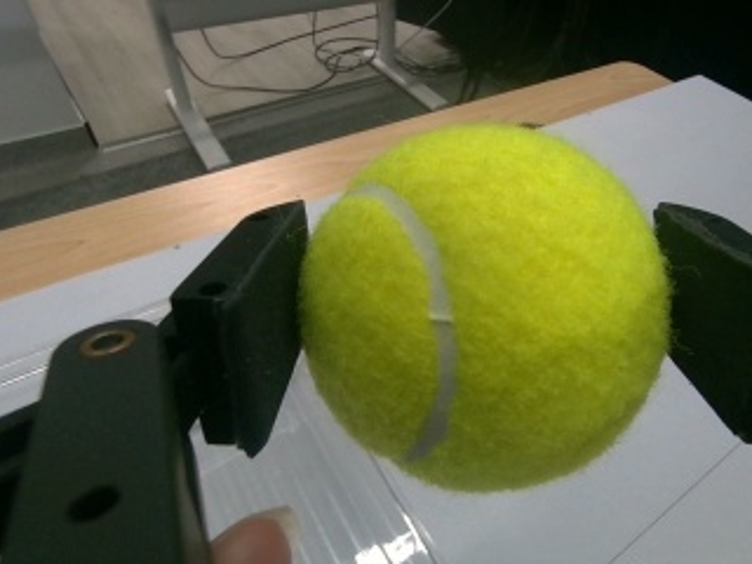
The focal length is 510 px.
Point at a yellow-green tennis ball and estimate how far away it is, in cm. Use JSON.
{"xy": [485, 280], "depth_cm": 7.9}
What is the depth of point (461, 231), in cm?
8.1
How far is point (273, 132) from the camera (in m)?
1.669
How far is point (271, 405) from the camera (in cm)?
8.8
